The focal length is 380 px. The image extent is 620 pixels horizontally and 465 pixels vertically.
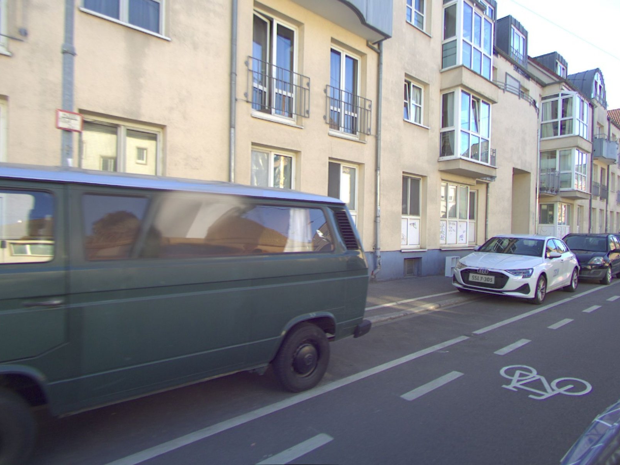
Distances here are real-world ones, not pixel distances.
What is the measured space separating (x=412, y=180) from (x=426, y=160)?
746 mm

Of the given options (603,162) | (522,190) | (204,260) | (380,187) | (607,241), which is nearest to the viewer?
(204,260)

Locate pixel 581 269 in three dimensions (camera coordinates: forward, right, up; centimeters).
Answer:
(1029, 707, -92)

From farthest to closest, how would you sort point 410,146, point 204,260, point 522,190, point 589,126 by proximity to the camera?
point 589,126 > point 522,190 > point 410,146 > point 204,260

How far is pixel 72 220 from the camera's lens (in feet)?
7.76

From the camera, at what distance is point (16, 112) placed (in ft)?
16.3

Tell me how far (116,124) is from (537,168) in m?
19.1

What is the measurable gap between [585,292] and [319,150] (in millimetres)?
7297

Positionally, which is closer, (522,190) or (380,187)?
(380,187)

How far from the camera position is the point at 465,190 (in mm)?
13784

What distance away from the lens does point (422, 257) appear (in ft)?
38.7

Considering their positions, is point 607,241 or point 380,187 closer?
point 380,187

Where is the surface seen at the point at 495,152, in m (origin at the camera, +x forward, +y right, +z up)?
(15.77, 7.47, 3.11)

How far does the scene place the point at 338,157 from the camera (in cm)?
941

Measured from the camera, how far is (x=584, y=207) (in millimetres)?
23646

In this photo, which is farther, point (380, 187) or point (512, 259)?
point (380, 187)

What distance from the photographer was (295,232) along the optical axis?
3.74 metres

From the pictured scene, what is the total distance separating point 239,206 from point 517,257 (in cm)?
725

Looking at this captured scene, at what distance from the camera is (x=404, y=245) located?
11.4m

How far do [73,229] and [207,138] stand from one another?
481 centimetres

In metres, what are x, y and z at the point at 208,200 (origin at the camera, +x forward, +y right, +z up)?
(3.04, -0.81, 0.24)

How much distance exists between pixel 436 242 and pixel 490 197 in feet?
16.3

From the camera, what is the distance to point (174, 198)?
2856 mm
